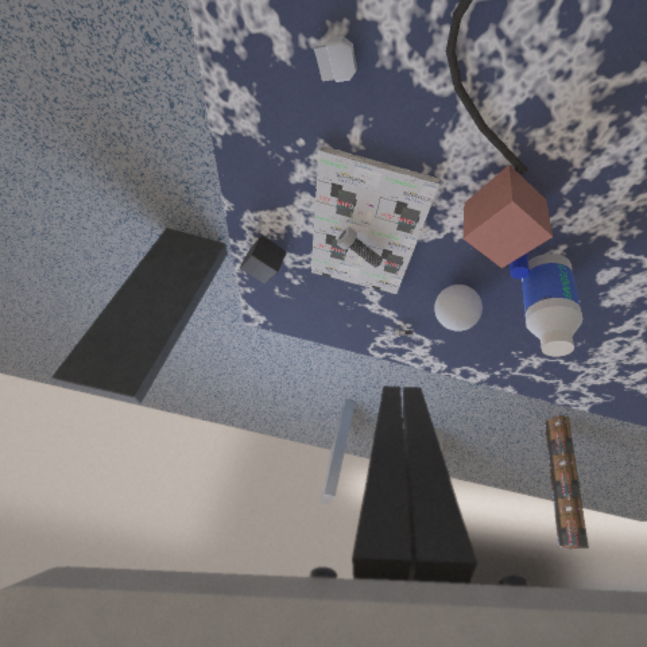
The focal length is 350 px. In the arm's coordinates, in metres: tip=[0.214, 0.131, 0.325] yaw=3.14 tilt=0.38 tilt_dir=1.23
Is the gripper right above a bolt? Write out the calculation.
Bolt: at (359, 247)
Going straight down, the gripper lands at: (443, 79)
Error right in the picture ≈ -0.071 m
Error up in the picture ≈ -0.165 m
Picture right, in the arm's axes = (cos(yaw), sin(yaw)) = (cos(3.14), sin(3.14)) = (-1.000, 0.002)
Picture up, in the arm's axes = (-sin(yaw), cos(yaw)) = (-0.002, -1.000)
Move = error right · picture right + error up · picture up = -0.071 · (-1.000, 0.002) + (-0.165) · (-0.002, -1.000) = (0.071, 0.165) m
New position = tip + move = (0.214, 0.131) + (0.071, 0.165) = (0.285, 0.296) m
Length of the move = √(0.071² + 0.165²) = 0.180 m
Lined up (within 0.02 m)? 0.180 ≥ 0.02, so no
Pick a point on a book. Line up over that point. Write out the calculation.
Book: at (371, 212)
Going straight down, the gripper lands at: (443, 79)
Error right in the picture ≈ -0.059 m
Error up in the picture ≈ -0.129 m
Picture right, in the arm's axes = (cos(yaw), sin(yaw)) = (cos(3.14), sin(3.14)) = (-1.000, 0.002)
Picture up, in the arm's axes = (-sin(yaw), cos(yaw)) = (-0.002, -1.000)
Move = error right · picture right + error up · picture up = -0.059 · (-1.000, 0.002) + (-0.129) · (-0.002, -1.000) = (0.059, 0.129) m
New position = tip + move = (0.214, 0.131) + (0.059, 0.129) = (0.273, 0.260) m
Length of the move = √(0.059² + 0.129²) = 0.142 m
Lined up before moving (within 0.02 m)? 0.142 ≥ 0.02, so no
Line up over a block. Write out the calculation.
Block: at (506, 219)
Going straight down, the gripper lands at: (443, 79)
Error right in the picture ≈ 0.071 m
Error up in the picture ≈ -0.085 m
Picture right, in the arm's axes = (cos(yaw), sin(yaw)) = (cos(3.14), sin(3.14)) = (-1.000, 0.002)
Picture up, in the arm's axes = (-sin(yaw), cos(yaw)) = (-0.002, -1.000)
Move = error right · picture right + error up · picture up = 0.071 · (-1.000, 0.002) + (-0.085) · (-0.002, -1.000) = (-0.071, 0.085) m
New position = tip + move = (0.214, 0.131) + (-0.071, 0.085) = (0.143, 0.216) m
Length of the move = √((-0.071)² + 0.085²) = 0.111 m
Lined up before moving (within 0.02 m)? 0.111 ≥ 0.02, so no
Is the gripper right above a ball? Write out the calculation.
Ball: at (458, 307)
Going straight down, the gripper lands at: (443, 79)
Error right in the picture ≈ 0.056 m
Error up in the picture ≈ -0.225 m
Picture right, in the arm's axes = (cos(yaw), sin(yaw)) = (cos(3.14), sin(3.14)) = (-1.000, 0.002)
Picture up, in the arm's axes = (-sin(yaw), cos(yaw)) = (-0.002, -1.000)
Move = error right · picture right + error up · picture up = 0.056 · (-1.000, 0.002) + (-0.225) · (-0.002, -1.000) = (-0.056, 0.225) m
New position = tip + move = (0.214, 0.131) + (-0.056, 0.225) = (0.158, 0.356) m
Length of the move = √((-0.056)² + 0.225²) = 0.232 m
Lined up (within 0.02 m)? 0.232 ≥ 0.02, so no
